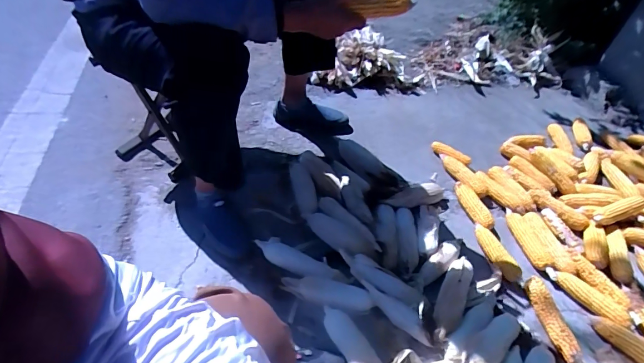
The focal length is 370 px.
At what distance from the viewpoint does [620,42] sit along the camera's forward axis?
5.391 feet

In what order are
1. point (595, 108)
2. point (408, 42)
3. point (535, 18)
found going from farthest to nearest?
point (408, 42) → point (535, 18) → point (595, 108)

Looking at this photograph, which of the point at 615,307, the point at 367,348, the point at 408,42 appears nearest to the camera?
the point at 367,348

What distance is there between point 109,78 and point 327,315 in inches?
44.20

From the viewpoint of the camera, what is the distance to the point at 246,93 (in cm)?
143.3

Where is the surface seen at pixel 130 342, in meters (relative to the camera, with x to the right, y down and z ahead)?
(-0.127, 0.106, 0.247)

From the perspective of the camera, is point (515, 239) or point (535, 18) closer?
point (515, 239)

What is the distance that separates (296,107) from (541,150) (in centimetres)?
88.3

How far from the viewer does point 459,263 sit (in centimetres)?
94.6

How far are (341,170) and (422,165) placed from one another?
351 millimetres

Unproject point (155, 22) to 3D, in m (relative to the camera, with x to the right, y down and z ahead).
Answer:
(-0.298, -0.284, 0.670)

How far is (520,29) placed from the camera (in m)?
1.94

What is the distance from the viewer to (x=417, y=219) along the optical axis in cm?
102.1

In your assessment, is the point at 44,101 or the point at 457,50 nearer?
the point at 44,101

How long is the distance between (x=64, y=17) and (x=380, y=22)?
1597 mm

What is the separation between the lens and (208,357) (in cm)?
25.5

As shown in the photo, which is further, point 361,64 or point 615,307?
point 361,64

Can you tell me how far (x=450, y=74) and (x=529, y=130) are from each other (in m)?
0.45

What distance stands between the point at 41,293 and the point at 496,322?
0.85 meters

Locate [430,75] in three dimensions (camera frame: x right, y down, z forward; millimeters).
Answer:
(508, -492, 1746)

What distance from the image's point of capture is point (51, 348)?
0.21 meters

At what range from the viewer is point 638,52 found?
1579mm

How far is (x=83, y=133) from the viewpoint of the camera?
46.62 inches
